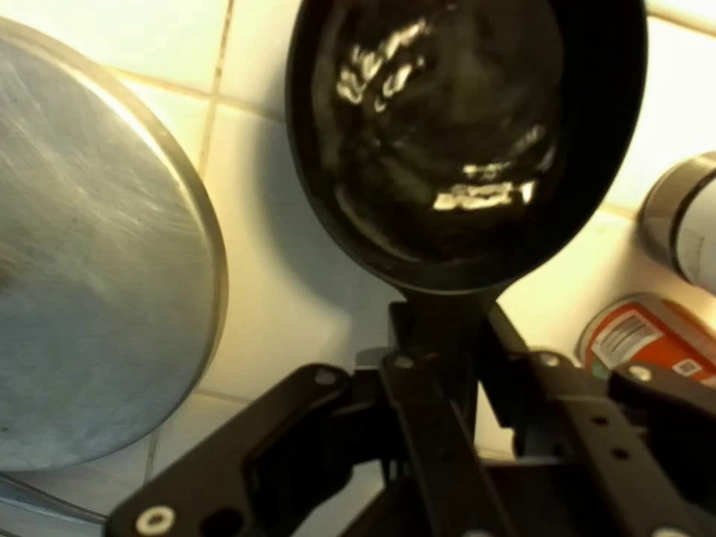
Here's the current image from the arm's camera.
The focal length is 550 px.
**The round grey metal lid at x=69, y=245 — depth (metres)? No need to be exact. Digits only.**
0.16

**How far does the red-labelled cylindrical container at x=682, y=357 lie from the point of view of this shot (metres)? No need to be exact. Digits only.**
0.17

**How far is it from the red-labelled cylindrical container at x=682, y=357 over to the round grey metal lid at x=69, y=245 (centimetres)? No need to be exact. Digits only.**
19

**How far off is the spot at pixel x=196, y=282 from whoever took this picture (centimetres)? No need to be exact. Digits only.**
17

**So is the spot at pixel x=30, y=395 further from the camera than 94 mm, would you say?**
Yes

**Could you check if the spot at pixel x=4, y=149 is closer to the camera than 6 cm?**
No

